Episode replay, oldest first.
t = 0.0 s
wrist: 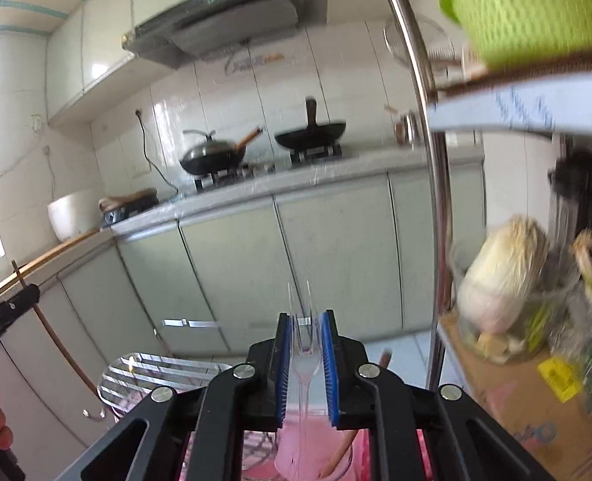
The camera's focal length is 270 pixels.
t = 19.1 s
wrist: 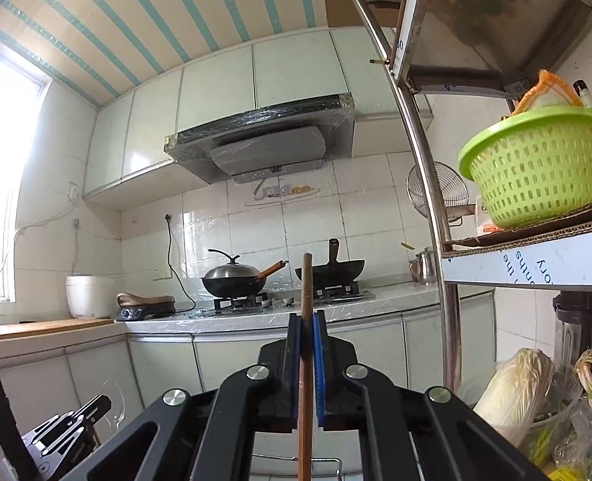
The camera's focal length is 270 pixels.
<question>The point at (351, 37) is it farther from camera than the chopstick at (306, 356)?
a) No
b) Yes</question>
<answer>b</answer>
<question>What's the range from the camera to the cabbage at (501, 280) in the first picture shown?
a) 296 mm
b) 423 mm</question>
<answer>a</answer>
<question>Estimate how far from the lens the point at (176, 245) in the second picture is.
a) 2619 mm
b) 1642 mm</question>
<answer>b</answer>
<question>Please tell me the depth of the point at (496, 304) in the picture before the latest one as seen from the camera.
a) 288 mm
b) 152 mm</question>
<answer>a</answer>
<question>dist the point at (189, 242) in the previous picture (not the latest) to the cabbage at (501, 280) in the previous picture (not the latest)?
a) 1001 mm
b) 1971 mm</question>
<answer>a</answer>
